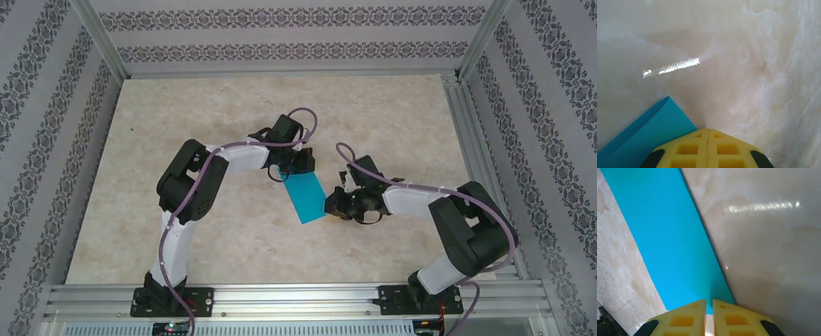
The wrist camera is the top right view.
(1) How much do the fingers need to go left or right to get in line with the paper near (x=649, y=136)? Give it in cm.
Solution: 2.9 cm to the left
